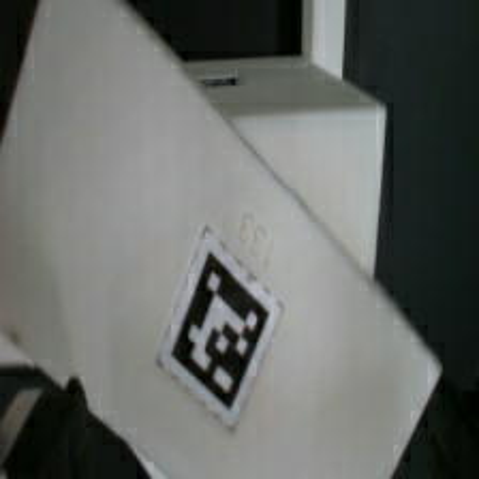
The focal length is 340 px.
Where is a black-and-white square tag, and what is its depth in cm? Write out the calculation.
Pixel: (221, 332)
Edge pixels: (176, 311), (265, 346)
Span in the image = √((265 - 176)² + (346 - 311)²) = 96 px
Physical span ≈ 2.6 cm
Distance = focal length × physical span / span in the image = 340 × 2.6 / 96 = 9.2 cm
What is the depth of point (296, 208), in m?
0.091
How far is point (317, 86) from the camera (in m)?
0.154
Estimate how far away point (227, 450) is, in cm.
10.2
